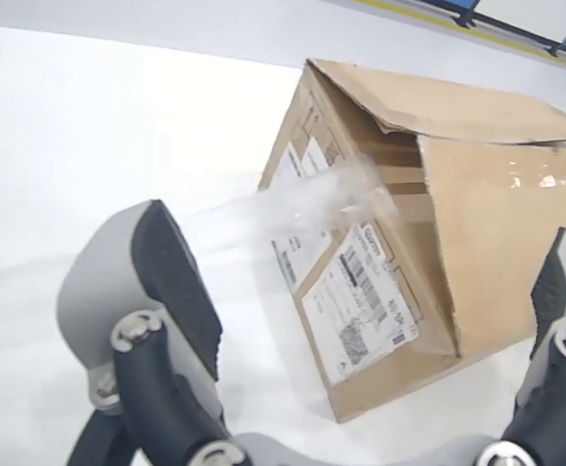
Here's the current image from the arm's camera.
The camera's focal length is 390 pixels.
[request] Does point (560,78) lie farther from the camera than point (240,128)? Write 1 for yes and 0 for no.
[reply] 1
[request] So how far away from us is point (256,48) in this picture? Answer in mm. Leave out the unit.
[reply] 1732
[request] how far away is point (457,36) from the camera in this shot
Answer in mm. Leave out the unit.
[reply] 2619
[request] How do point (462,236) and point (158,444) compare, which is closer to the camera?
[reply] point (158,444)
